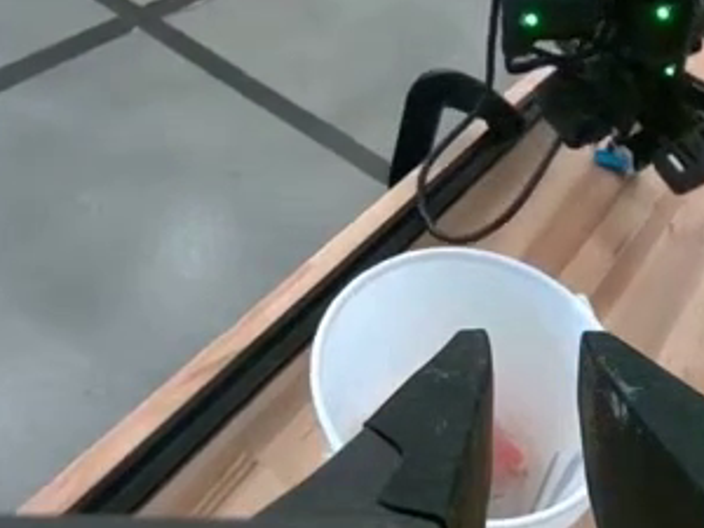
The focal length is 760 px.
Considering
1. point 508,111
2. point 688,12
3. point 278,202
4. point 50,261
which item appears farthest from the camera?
point 278,202

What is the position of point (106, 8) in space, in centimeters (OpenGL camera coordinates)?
(-66.2, 70.4, -218.3)

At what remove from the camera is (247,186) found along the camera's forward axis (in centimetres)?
179.6

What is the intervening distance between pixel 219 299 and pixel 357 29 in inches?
41.91

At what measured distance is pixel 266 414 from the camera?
0.451 meters

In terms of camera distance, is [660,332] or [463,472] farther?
[660,332]

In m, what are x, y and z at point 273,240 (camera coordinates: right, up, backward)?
(-0.163, 0.053, -1.697)

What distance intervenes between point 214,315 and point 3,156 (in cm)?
63.5

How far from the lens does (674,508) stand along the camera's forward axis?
66mm

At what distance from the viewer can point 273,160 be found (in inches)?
73.18

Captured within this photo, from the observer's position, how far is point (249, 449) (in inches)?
17.18

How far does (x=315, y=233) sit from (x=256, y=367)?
126.4 centimetres

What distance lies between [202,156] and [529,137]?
1.314m

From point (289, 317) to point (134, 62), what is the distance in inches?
68.03

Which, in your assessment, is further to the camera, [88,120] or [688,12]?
[88,120]

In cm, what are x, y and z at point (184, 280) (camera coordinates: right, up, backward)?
(-33.0, -3.1, -160.5)

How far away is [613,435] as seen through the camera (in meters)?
0.081

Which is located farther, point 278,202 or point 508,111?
point 278,202

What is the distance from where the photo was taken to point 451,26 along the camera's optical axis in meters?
2.336

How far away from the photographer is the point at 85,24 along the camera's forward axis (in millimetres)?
2123

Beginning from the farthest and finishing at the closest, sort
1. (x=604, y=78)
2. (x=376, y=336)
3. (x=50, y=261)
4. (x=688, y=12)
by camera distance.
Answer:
1. (x=50, y=261)
2. (x=604, y=78)
3. (x=688, y=12)
4. (x=376, y=336)

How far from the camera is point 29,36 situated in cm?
206.6

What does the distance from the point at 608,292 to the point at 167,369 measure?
108.2 centimetres
